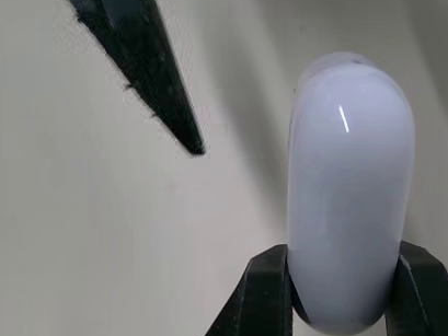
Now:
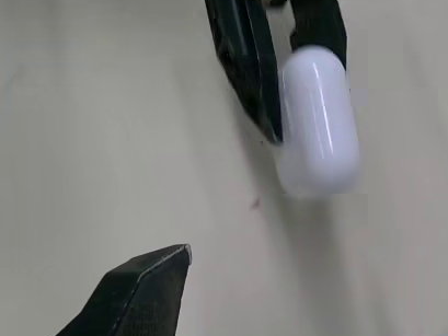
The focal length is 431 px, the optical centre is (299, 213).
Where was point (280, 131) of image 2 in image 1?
moved
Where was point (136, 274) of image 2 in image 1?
on the gripper
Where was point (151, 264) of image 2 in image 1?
on the gripper
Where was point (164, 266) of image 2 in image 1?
on the gripper
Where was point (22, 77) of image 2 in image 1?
out of view
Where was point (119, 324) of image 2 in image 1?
on the gripper
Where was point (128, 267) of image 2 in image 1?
on the gripper
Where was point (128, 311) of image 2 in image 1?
on the gripper
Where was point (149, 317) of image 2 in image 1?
on the gripper
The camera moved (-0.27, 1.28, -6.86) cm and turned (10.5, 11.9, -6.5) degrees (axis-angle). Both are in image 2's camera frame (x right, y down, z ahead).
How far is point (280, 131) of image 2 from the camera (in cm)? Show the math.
Same point in image 1: it moved, so can't triangulate
Depth by eye ≈ 15.5 cm
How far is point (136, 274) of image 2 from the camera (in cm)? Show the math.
Same point in image 1: it moves with the camera, so can't triangulate
Depth by eye ≈ 7.5 cm
